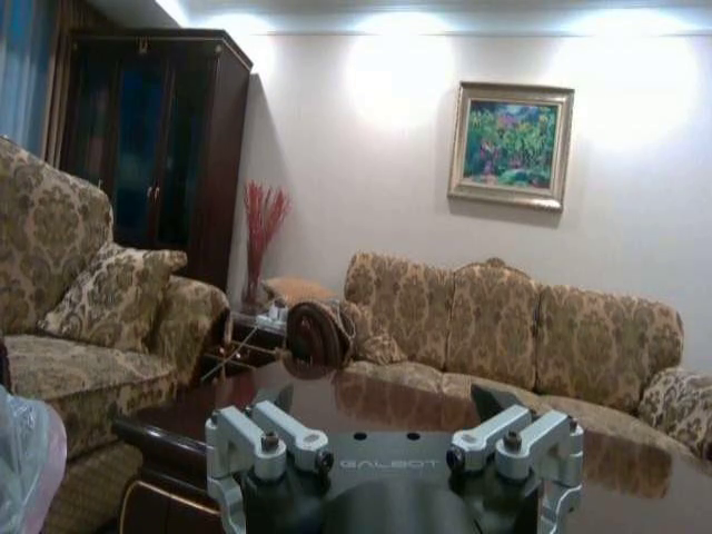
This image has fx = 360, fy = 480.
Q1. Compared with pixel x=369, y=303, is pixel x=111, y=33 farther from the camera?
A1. yes

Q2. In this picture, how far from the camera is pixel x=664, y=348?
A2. 2.05 m

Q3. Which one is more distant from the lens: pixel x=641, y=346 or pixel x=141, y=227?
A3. pixel x=141, y=227

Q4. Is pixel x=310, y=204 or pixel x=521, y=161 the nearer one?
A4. pixel x=521, y=161

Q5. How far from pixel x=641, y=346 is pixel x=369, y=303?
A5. 1.62 m

